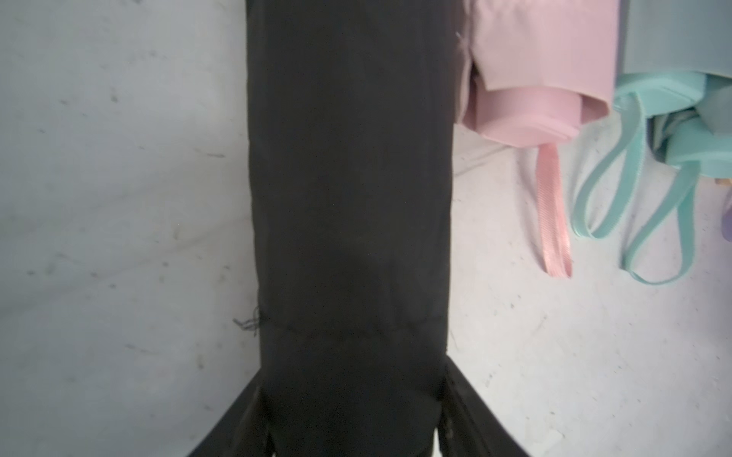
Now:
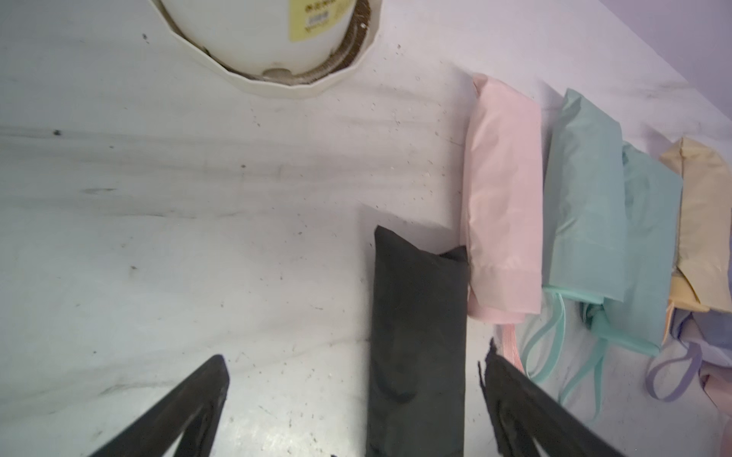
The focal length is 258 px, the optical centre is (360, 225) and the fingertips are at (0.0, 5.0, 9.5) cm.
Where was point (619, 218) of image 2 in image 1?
out of view
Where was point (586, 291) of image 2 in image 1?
[688, 71]
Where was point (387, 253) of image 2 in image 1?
out of view
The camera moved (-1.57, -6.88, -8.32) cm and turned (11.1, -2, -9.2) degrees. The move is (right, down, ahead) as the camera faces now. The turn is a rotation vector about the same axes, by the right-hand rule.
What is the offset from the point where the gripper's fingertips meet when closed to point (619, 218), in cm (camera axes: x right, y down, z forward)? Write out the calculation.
In image 1: out of view, so can't triangulate
Depth ~ 21.9 cm
Right of the camera = (x - centre x) * depth / focal length = (619 - 360) * 21.9 / 258 = 22.0 cm
Down from the camera = (y - centre y) * depth / focal length = (218 - 225) * 21.9 / 258 = -0.6 cm
Offset = (right, down, depth) - fingertips = (22.0, -0.6, 21.9) - (0.0, 5.0, 9.5) = (22.0, -5.6, 12.4) cm
Between the fingers? no
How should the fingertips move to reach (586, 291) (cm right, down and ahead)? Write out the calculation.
In image 1: (688, 71)
Lens distortion: small
Corrected for the turn = (688, 71) rotated by (-11.1, 2, 9.2) degrees = (703, 178)
Disparity in x = 703 - 586 = 117 px
Pixels from centre = 703 - 360 = 343 px
Depth = (focal length * move right - pixels from centre * move ahead) / disparity = (258 * (-1.57) - 343 * (-8.32)) / 117 = (-405.06 - (-2853.76)) / 117 = 2448.7 / 117 = 20.9 cm
Right of the camera ~ 18.4 cm
Down from the camera ~ 5.0 cm
Offset = (right, down, depth) - fingertips = (18.4, 5.0, 20.9) - (0.0, 5.0, 9.5) = (18.4, 0.0, 11.4) cm
Between the fingers? no
